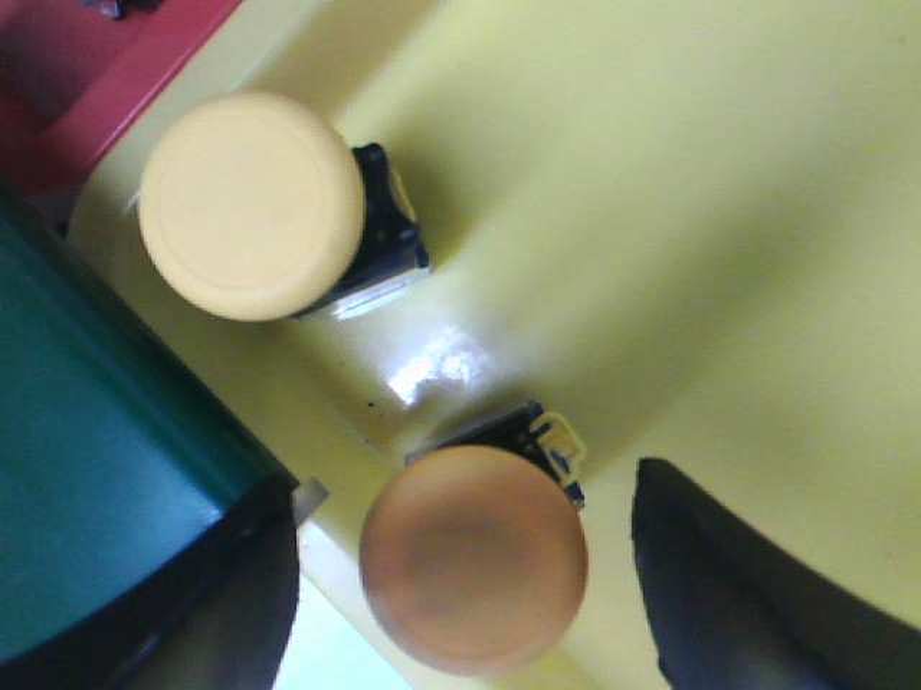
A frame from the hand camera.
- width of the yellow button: 0.038 m
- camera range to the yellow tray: 0.187 m
